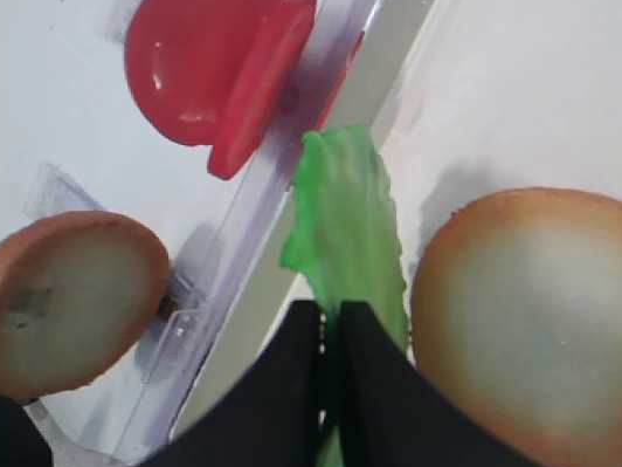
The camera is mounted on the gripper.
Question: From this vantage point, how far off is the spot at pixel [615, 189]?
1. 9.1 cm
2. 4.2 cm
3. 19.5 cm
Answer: 3. 19.5 cm

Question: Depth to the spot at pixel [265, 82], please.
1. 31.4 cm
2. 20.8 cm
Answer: 2. 20.8 cm

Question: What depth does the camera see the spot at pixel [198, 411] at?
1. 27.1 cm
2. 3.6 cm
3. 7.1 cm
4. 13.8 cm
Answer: 1. 27.1 cm

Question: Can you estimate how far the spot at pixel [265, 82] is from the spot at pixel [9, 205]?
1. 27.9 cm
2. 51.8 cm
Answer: 1. 27.9 cm

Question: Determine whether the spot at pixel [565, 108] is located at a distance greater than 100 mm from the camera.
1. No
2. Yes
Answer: 2. Yes

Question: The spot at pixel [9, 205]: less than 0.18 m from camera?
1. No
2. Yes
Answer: 1. No

